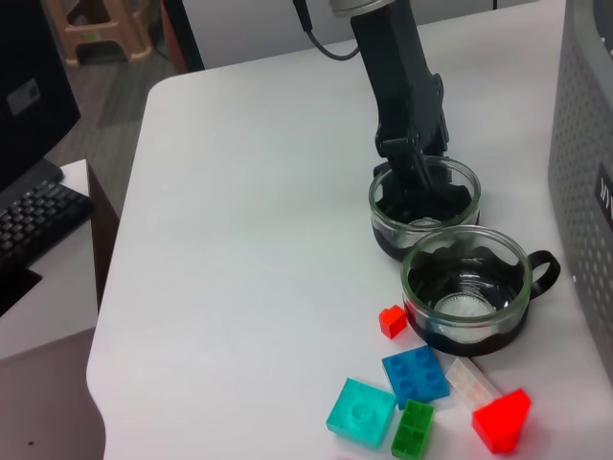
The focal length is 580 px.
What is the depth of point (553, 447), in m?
0.311
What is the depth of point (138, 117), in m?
2.125
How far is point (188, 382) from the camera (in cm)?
38.3
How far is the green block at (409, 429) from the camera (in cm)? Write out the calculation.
Physical span ≈ 1.6 cm
Endpoints: (398, 426), (427, 435)
Span in pixels = sqrt((427 - 398)^2 + (435 - 426)^2) = 30 px
Depth = focal length * physical span / span in pixels = 580 * 1.6 / 30 = 30.9 cm
